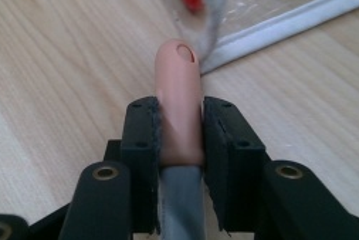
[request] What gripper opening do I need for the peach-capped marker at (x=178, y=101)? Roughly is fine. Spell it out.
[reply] thirteen millimetres
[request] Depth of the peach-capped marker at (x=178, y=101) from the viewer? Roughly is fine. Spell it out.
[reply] ninety-six millimetres
